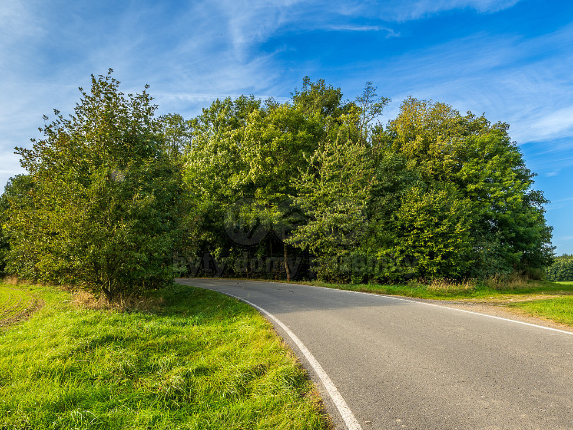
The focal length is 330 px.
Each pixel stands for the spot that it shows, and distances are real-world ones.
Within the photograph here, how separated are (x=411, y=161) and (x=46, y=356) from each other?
21946 millimetres

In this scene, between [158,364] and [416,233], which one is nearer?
[158,364]

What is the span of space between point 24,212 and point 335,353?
10.8 m

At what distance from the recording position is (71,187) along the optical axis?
414 inches

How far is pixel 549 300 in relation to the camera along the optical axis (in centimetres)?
1148

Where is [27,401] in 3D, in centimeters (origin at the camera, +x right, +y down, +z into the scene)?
(-300, 217, 375)

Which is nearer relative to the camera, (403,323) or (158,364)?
(158,364)

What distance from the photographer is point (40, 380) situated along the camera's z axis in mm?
4432

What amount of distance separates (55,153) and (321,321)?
10.8 meters

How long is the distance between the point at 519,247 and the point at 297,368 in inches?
1032

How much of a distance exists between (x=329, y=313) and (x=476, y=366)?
195 inches

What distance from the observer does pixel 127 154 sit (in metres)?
13.1

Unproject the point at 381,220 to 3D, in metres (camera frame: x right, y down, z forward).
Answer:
(5.81, 0.35, 19.67)

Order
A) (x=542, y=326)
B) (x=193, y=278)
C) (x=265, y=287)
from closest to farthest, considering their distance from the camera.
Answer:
(x=542, y=326), (x=265, y=287), (x=193, y=278)

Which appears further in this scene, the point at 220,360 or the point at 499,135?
the point at 499,135

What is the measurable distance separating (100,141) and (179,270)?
5.52 meters

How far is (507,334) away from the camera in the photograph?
240 inches

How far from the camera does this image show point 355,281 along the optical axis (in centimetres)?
1970

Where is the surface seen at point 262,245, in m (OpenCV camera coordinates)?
(-1.97, 2.70, 28.25)

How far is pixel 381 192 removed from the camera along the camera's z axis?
68.9ft

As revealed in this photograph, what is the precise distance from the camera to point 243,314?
31.0ft

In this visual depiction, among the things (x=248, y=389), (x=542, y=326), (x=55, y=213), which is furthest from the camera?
(x=55, y=213)

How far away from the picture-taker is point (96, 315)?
8979 mm
